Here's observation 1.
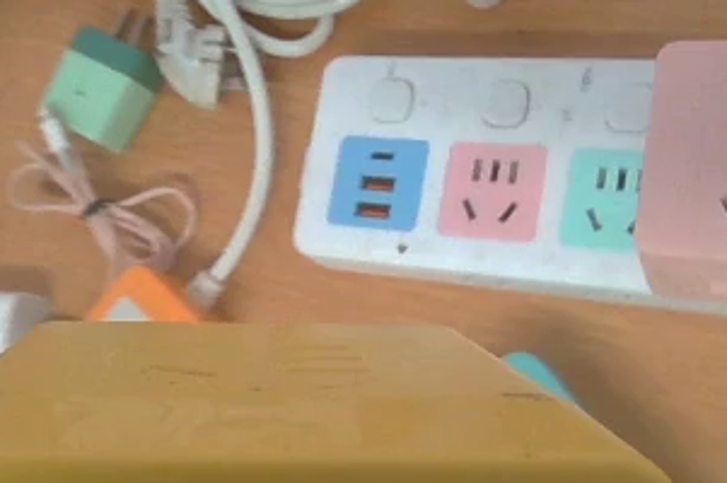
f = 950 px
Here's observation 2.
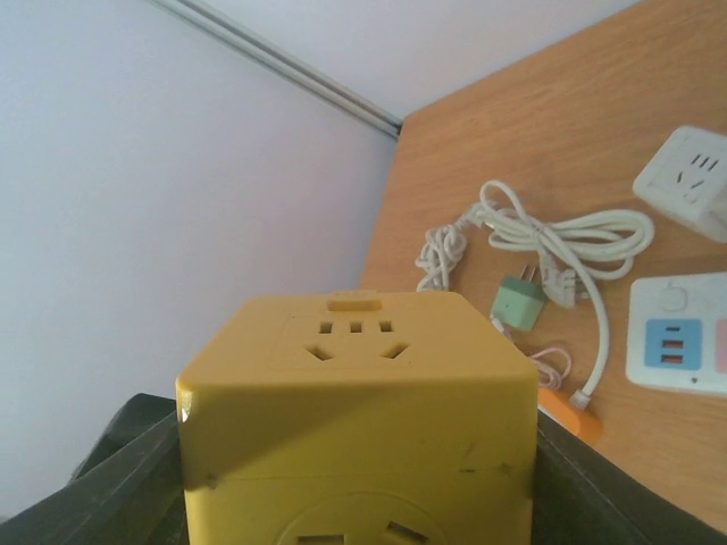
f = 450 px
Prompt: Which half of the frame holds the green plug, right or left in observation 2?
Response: Right.

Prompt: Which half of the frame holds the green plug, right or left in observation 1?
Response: Left.

